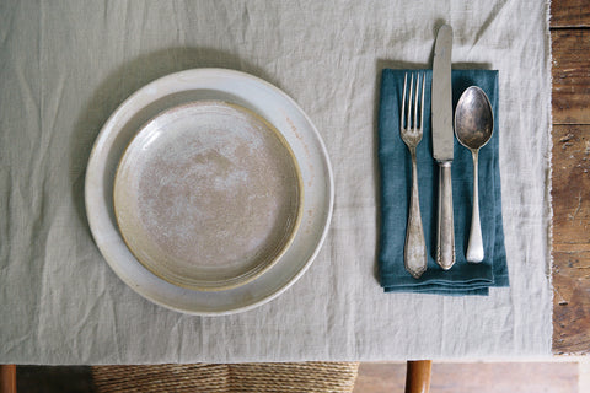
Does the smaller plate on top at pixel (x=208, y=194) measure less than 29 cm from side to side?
Yes.
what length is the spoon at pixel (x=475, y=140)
18.9 cm.
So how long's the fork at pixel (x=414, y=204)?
21.7 cm.
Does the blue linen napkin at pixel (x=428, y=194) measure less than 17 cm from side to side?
Yes.
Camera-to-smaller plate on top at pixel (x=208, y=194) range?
59.6 cm.
